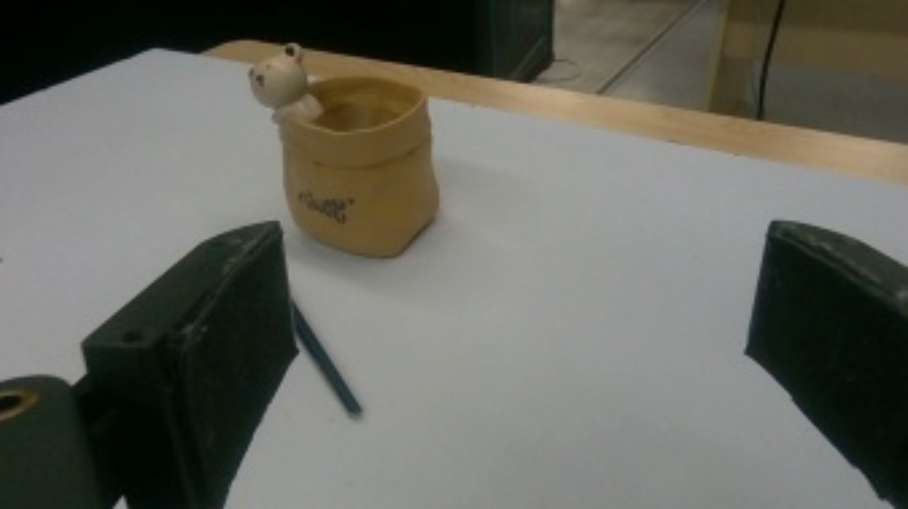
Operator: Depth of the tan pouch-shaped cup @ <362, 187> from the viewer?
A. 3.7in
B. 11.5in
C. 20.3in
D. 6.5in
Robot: B
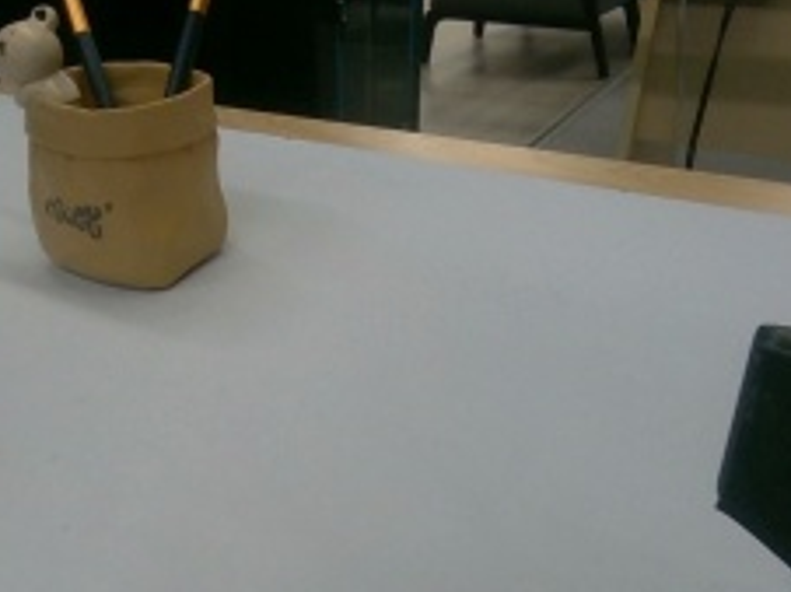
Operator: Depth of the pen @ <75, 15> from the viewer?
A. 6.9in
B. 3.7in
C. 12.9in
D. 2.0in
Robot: C
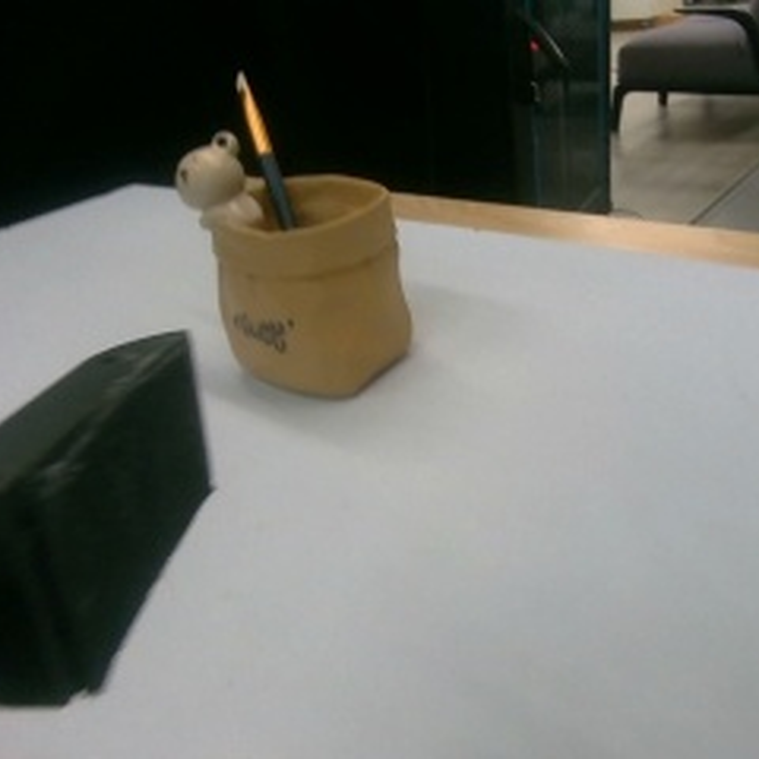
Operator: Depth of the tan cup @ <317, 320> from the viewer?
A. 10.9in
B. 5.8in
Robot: A
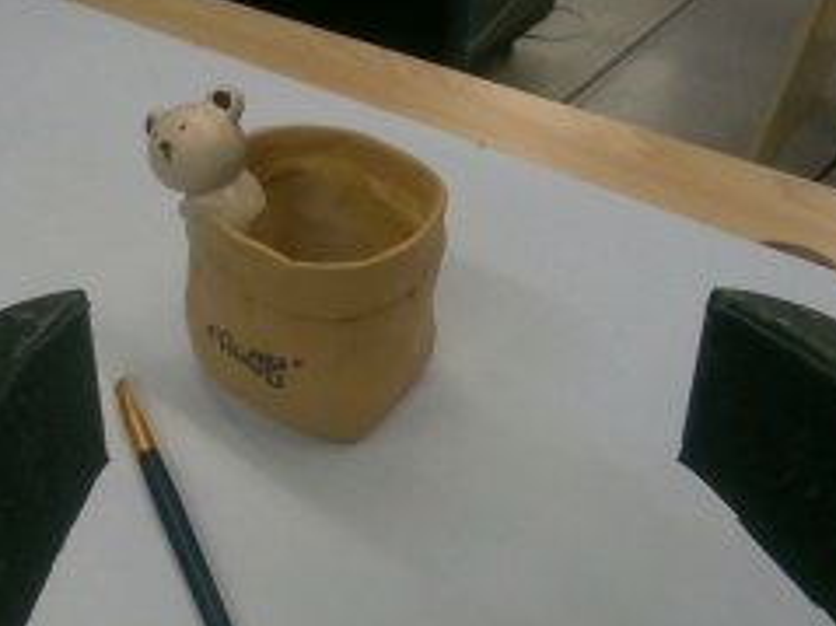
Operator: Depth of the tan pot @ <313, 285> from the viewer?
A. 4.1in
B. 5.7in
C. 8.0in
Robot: C
